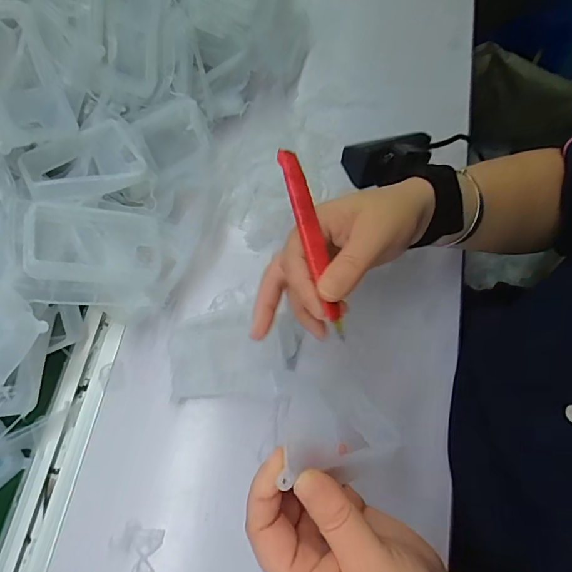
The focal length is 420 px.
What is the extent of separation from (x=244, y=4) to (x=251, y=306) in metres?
0.296

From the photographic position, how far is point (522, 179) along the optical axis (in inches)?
13.75

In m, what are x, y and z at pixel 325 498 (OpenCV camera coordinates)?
(0.019, 0.100, 0.199)

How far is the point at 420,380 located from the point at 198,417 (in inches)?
7.82

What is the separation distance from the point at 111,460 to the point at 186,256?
0.178 m

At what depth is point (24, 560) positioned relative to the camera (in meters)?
0.327

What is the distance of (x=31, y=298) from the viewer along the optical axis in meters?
0.302

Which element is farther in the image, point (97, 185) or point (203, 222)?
point (203, 222)

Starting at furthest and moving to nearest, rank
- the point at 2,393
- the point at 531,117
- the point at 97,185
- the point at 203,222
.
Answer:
1. the point at 531,117
2. the point at 203,222
3. the point at 97,185
4. the point at 2,393

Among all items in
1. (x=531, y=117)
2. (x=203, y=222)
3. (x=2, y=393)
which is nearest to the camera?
(x=2, y=393)

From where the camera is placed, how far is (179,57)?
0.394m

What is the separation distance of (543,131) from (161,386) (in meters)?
0.819

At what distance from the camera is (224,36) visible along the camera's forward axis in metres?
0.401

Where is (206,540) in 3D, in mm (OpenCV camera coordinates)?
(-63, 200, 331)

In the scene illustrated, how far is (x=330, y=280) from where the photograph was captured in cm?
24.2

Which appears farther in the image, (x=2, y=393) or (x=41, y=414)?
(x=41, y=414)

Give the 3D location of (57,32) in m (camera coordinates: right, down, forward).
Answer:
(-0.178, -0.197, 0.328)

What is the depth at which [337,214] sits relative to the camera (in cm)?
26.3

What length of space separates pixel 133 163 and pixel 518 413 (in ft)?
1.326

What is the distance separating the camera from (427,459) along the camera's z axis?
0.364 metres

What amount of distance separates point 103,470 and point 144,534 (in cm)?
5.9

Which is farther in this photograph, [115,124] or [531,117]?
[531,117]

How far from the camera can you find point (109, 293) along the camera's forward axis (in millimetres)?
328
